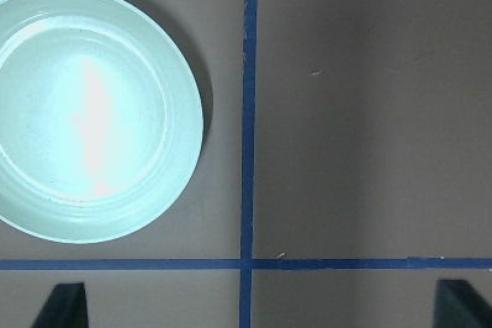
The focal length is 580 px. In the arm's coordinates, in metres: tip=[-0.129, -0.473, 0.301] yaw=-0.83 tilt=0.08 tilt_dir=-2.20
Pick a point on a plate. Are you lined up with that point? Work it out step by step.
Plate: pixel (69, 114)
Spot straight below the gripper: (235, 95)
Gap right in the image ≈ -0.129 m
Gap up in the image ≈ -0.011 m
Image right, in the arm's axes = (cos(yaw), sin(yaw)) = (cos(-0.83), sin(-0.83)) = (0.675, -0.738)
Image up, in the arm's axes = (-sin(yaw), cos(yaw)) = (0.738, 0.675)
Move = gap right * image right + gap up * image up = -0.129 * (0.675, -0.738) + (-0.011) * (0.738, 0.675) = (-0.095, 0.088) m
New position = tip + move = (-0.129, -0.473) + (-0.095, 0.088) = (-0.224, -0.385) m
Distance to move = sqrt((-0.095)^2 + 0.088^2) = 0.129 m
Lined up (within 0.02 m)? 0.129 >= 0.02, so no
